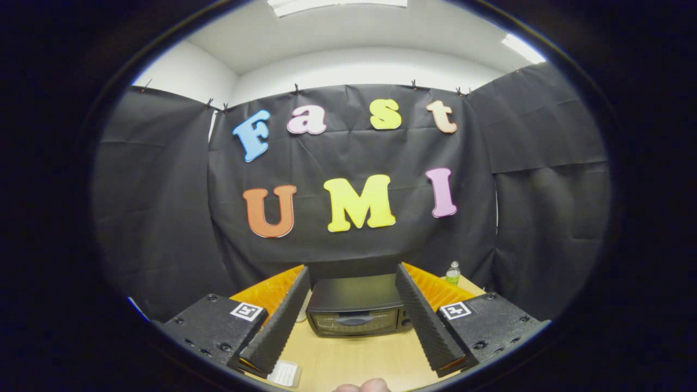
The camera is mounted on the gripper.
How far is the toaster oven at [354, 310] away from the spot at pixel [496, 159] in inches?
approximately 50.4 inches
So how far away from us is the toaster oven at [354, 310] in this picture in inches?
approximately 16.0 inches
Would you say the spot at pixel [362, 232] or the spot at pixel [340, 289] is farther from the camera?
the spot at pixel [362, 232]
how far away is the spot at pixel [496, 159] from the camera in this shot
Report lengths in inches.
approximately 34.3 inches
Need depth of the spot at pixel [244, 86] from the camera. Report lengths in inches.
approximately 36.4 inches
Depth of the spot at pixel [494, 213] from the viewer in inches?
approximately 35.8 inches
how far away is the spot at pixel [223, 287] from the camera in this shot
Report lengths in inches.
approximately 25.6 inches
